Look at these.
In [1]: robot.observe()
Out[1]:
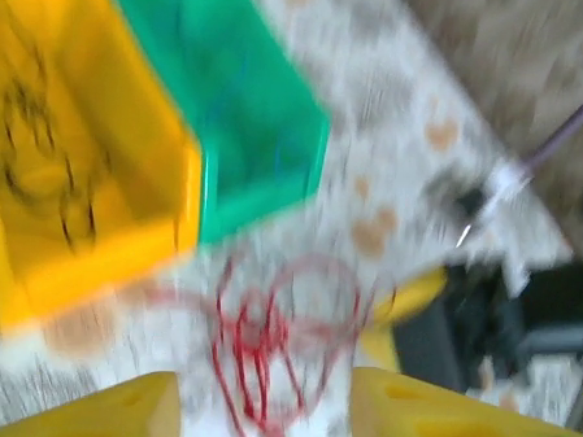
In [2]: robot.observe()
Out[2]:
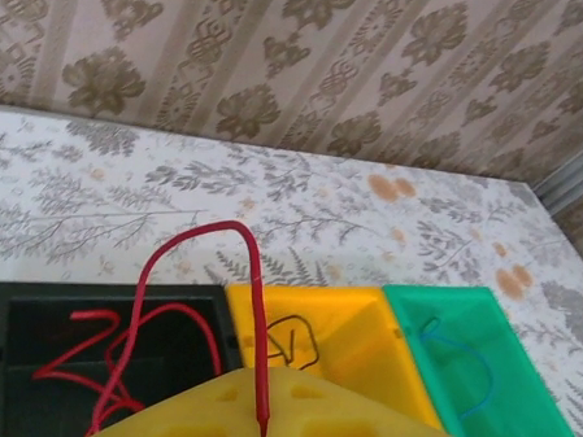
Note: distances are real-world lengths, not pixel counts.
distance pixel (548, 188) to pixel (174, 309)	0.739 m
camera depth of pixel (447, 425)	0.302 m
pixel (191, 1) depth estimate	0.381 m
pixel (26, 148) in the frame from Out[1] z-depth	0.297 m
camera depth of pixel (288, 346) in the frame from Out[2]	0.337 m
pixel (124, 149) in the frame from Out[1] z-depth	0.307 m
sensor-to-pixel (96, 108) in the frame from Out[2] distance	0.432 m
